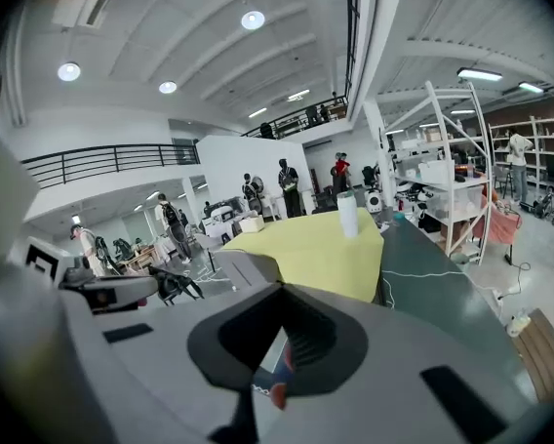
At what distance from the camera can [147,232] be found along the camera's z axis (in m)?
6.959

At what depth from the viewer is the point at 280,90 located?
601.4 centimetres

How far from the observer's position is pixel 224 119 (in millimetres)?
6620

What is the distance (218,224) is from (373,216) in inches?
111.92

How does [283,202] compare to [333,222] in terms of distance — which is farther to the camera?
[283,202]

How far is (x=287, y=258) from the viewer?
84.0cm

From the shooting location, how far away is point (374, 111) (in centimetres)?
217.1

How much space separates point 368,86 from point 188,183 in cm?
583.2

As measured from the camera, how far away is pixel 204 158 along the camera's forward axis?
506.4 centimetres

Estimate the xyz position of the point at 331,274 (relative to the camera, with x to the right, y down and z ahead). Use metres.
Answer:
(0.298, 0.297, 0.769)

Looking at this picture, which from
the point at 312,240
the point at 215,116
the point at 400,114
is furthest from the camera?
the point at 215,116

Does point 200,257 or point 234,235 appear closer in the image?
point 234,235

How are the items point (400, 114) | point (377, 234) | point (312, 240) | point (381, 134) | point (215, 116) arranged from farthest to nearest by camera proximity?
point (215, 116), point (400, 114), point (381, 134), point (312, 240), point (377, 234)

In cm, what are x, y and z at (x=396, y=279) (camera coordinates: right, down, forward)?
(111.2, 56.0, 110.3)

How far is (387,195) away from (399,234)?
1363 mm

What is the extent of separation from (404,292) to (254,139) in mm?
4887

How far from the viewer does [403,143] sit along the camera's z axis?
1489 mm

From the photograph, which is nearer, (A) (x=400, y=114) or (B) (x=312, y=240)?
(B) (x=312, y=240)

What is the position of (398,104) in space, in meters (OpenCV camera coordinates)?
(3.511, -3.380, 2.730)

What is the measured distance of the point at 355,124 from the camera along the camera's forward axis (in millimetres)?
3822

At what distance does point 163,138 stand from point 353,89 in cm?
603.5

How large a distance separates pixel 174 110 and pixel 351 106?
635.1 centimetres

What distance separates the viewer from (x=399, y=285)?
1.026 m
